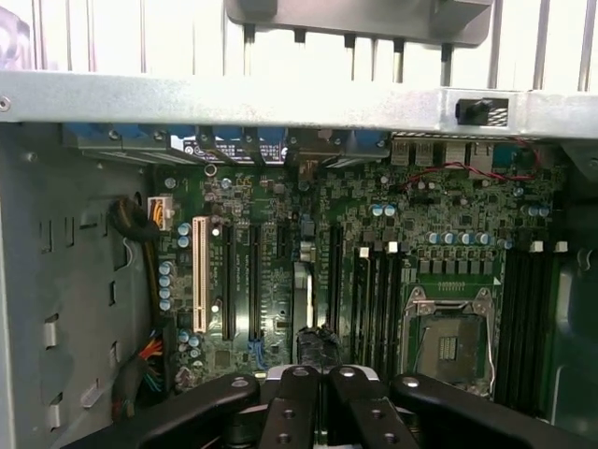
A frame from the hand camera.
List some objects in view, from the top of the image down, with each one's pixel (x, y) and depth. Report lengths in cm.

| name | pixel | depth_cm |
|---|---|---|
| gray plastic part | [461, 22] | 28.2 |
| black cable bundle | [125, 215] | 21.3 |
| green motherboard | [404, 259] | 28.8 |
| gray plastic part | [437, 265] | 28.7 |
| gray plastic part | [462, 266] | 28.7 |
| gray plastic part | [450, 266] | 28.6 |
| gray plastic part | [475, 266] | 28.8 |
| gray plastic part | [424, 266] | 28.8 |
| gray plastic part | [64, 305] | 17.3 |
| blue cable | [256, 347] | 28.6 |
| red wire | [154, 347] | 25.4 |
| black cable bundle | [139, 383] | 24.8 |

